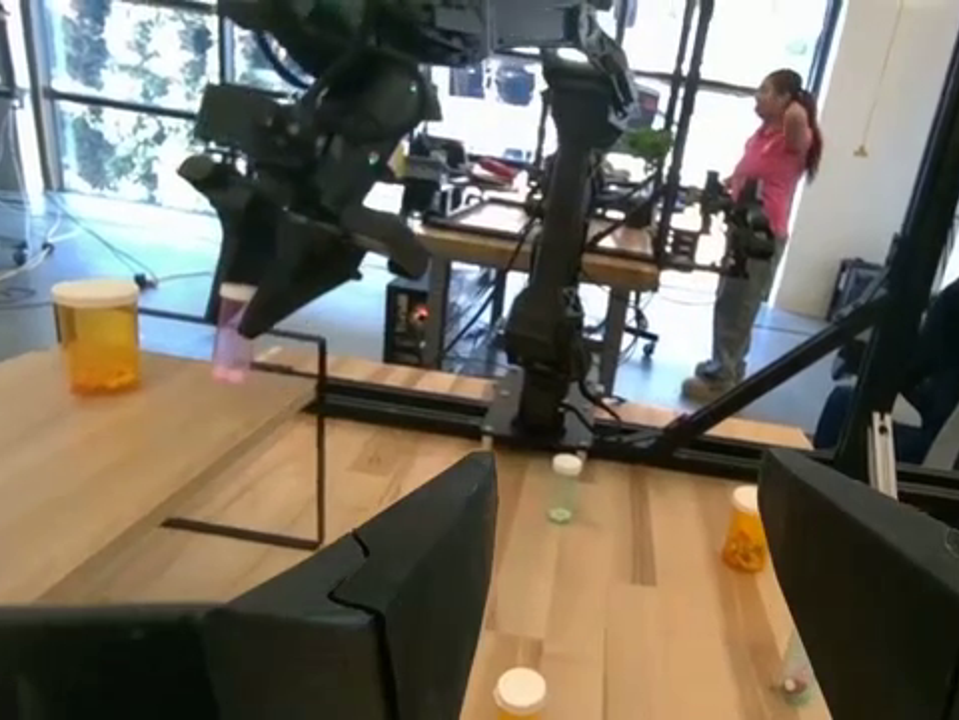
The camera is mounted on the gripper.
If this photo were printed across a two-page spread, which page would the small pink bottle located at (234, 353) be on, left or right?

Left.

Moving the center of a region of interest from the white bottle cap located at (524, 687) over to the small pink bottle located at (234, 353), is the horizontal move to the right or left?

Left.

